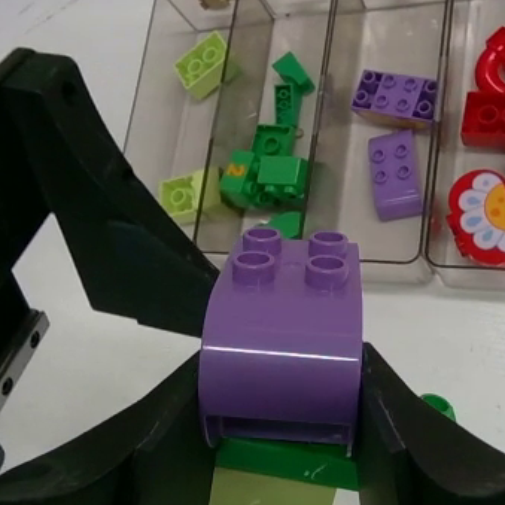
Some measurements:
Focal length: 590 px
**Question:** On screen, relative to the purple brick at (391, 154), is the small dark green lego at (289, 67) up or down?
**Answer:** Up.

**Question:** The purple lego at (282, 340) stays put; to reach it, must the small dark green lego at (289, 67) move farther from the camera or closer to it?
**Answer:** Closer.

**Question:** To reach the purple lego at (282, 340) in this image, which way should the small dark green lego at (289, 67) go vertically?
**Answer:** Down.

